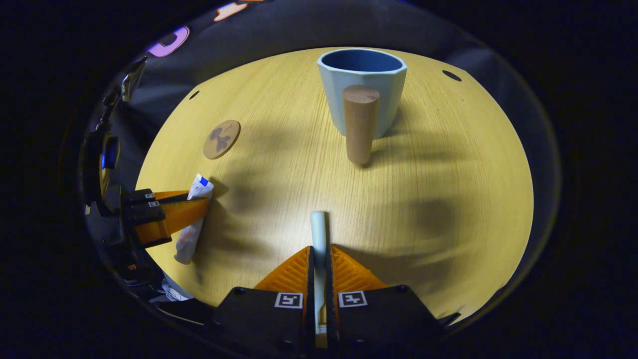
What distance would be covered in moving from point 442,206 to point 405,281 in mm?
95

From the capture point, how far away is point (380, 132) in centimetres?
15.5

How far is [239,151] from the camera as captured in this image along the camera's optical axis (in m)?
0.201

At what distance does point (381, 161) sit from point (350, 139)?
0.208 ft

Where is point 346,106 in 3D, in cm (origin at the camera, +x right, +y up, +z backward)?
(1.6, 5.1, -8.2)

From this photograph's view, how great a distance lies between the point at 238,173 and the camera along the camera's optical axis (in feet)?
0.617

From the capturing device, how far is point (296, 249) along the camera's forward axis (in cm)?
14.6

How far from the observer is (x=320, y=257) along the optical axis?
0.128 metres

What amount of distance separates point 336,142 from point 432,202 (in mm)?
130

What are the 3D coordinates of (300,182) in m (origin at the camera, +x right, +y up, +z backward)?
(-0.021, 0.001, -0.168)

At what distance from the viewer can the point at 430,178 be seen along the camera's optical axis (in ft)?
0.464

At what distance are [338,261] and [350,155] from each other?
0.328 ft

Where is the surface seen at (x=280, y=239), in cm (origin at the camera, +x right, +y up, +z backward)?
(-4.0, -6.5, -15.1)

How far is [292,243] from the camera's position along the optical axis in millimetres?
148

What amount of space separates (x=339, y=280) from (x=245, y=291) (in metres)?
0.058

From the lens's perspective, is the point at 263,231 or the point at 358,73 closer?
the point at 358,73

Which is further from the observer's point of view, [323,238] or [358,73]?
[323,238]

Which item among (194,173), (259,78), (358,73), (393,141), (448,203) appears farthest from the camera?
(259,78)

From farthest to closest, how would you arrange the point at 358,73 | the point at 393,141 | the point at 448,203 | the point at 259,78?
the point at 259,78 → the point at 393,141 → the point at 448,203 → the point at 358,73

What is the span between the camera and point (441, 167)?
0.142m

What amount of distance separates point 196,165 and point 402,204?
0.310 m

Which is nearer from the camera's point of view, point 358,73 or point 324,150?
point 358,73

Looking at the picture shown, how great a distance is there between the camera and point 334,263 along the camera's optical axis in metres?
0.109
